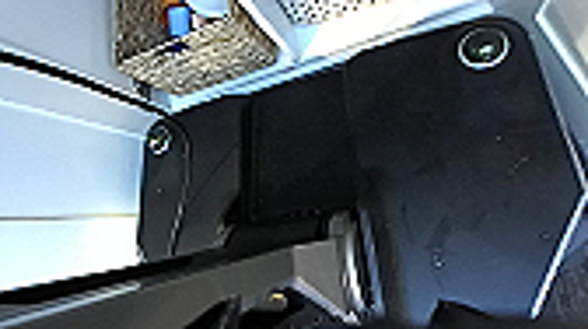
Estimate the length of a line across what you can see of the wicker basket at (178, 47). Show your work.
Actual size ≈ 36.2 cm
Opposite edges: (117, 47), (274, 47)
Size in pixels = 274 - 117 = 157 px
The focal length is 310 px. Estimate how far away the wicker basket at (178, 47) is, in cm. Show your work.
Depth = focal length × actual size / size in pixels = 310 × 36.2 / 157 = 71.5 cm
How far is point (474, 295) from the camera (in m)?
0.333
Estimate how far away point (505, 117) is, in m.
0.362
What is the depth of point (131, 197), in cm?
68.5
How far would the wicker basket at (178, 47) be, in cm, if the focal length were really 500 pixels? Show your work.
Depth = focal length × actual size / size in pixels = 500 × 36.2 / 157 = 115.3 cm
